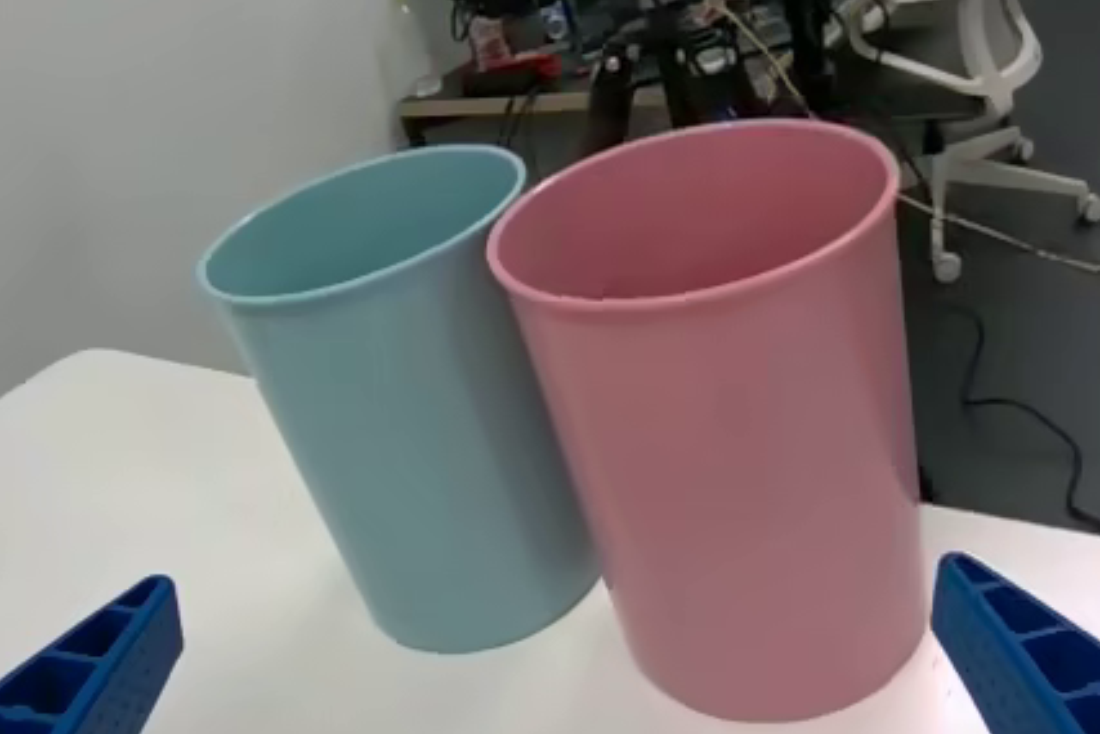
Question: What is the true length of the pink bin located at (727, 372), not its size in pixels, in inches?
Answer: Approximately 10.4 inches

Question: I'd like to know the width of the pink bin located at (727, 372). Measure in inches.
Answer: Approximately 5.5 inches

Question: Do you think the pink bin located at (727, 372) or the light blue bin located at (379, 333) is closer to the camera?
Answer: The pink bin

